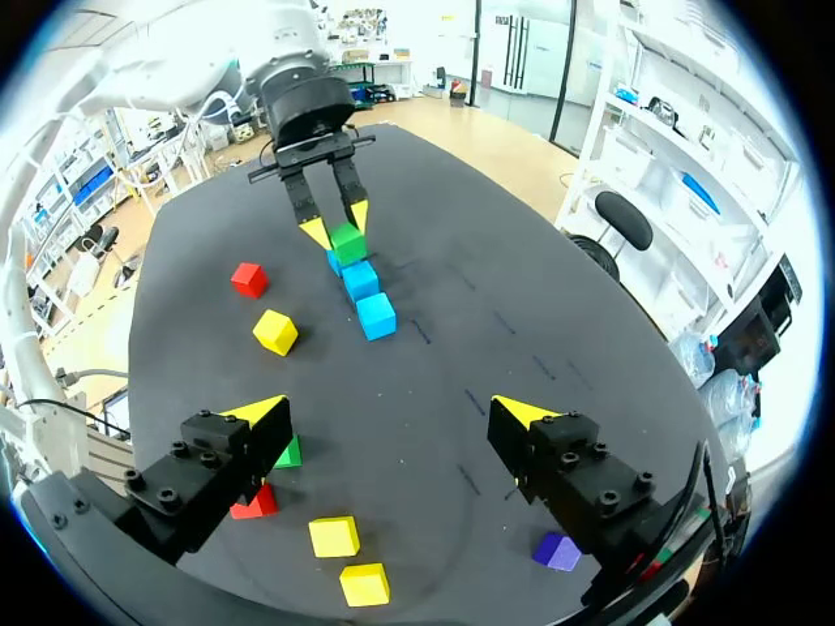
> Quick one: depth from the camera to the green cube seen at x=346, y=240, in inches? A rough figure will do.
Approximately 10in.
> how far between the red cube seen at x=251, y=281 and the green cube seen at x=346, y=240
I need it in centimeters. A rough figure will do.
Approximately 13cm.
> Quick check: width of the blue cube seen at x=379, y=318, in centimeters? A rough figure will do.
Approximately 3cm.
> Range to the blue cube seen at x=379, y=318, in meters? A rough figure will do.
Approximately 0.25m.
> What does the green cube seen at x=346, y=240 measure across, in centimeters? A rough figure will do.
Approximately 3cm.
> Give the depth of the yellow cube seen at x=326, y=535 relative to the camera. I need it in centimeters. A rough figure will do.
Approximately 14cm.
